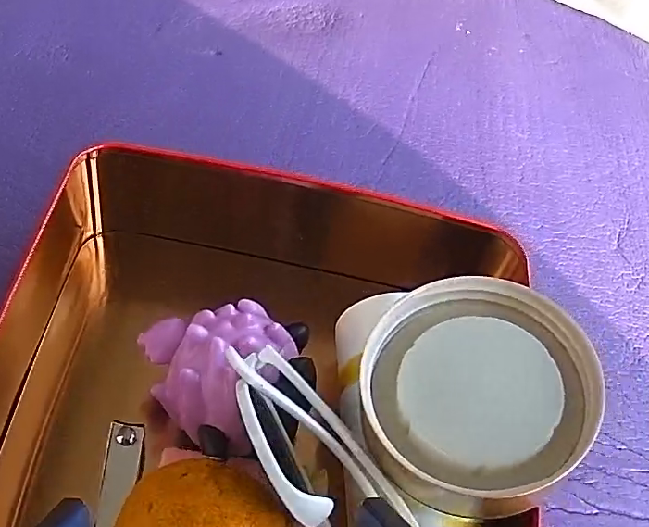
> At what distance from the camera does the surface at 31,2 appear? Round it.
Roughly 43 cm
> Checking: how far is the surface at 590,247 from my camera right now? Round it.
Roughly 37 cm
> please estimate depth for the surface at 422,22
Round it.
Roughly 49 cm
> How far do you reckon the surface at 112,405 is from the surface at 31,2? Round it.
Roughly 32 cm
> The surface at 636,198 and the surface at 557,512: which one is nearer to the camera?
The surface at 557,512
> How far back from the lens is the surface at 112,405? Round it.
Roughly 26 cm
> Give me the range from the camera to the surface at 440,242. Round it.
Roughly 28 cm
